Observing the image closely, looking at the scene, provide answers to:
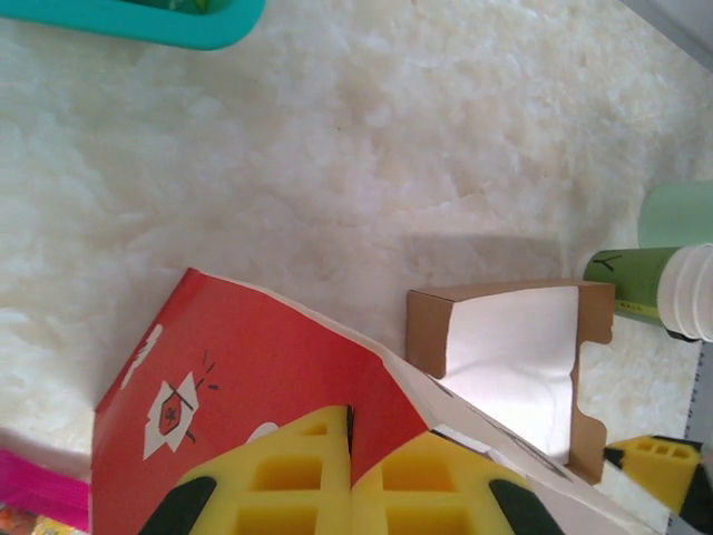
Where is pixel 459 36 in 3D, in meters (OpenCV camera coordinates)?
(0.096, -0.204, 0.378)

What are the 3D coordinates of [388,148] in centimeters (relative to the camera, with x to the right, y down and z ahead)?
(3.2, -9.9, 35.6)

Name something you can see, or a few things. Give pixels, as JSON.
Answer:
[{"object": "red panel", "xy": [256, 379]}]

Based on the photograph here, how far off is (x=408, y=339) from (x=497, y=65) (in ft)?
0.867

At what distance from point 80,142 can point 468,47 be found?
0.317 m

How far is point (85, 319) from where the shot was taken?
267 mm

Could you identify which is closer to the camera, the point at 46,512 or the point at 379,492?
the point at 379,492

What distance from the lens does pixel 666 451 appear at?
1.082ft

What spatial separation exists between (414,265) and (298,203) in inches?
4.66

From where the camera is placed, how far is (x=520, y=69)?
416mm

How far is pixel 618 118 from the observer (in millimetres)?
494

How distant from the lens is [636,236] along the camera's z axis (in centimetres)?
53.2

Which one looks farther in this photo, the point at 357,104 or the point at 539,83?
the point at 539,83

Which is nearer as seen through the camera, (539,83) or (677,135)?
(539,83)

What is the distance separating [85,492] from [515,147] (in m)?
0.436

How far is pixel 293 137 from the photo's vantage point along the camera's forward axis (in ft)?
1.043

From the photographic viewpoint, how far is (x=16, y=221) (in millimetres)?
246

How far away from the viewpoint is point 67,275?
0.854 ft
